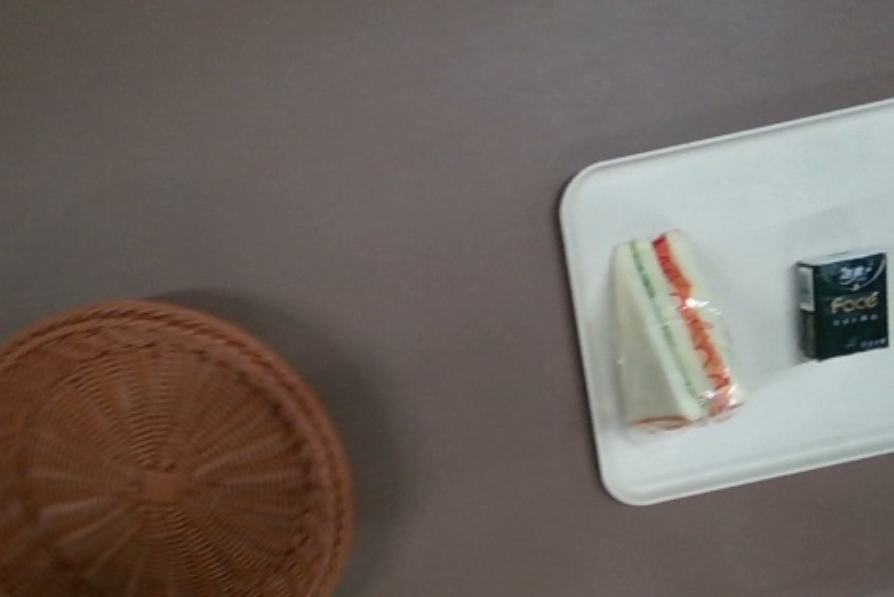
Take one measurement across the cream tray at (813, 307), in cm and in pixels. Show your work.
Real span ~ 26.9 cm
Edge pixels: (774, 126), (846, 461)
Span in the image = sqrt((846 - 774)**2 + (461 - 126)**2) = 343 px
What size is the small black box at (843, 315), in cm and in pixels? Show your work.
Real span ~ 7.1 cm
Edge pixels: (840, 257), (846, 354)
Span in the image = sqrt((846 - 840)**2 + (354 - 257)**2) = 97 px
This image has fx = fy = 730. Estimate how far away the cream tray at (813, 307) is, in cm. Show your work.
Depth = focal length * real span / span in the image = 730 * 26.9 / 343 = 57.3 cm
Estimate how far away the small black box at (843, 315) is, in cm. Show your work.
Depth = focal length * real span / span in the image = 730 * 7.1 / 97 = 53.4 cm
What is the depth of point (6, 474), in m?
0.542
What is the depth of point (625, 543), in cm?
59.7
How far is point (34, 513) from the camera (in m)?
0.560
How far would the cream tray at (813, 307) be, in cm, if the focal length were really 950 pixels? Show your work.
Depth = focal length * real span / span in the image = 950 * 26.9 / 343 = 74.5 cm
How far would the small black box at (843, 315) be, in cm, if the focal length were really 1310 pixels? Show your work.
Depth = focal length * real span / span in the image = 1310 * 7.1 / 97 = 95.9 cm
